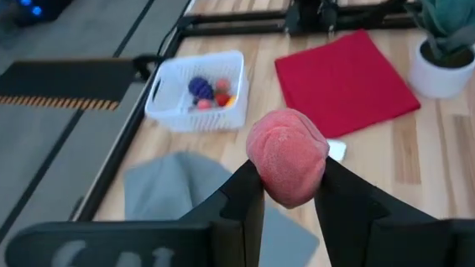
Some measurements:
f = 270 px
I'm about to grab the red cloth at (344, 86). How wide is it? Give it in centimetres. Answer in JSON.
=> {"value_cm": 22.9}
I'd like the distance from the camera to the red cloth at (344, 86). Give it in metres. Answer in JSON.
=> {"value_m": 0.554}
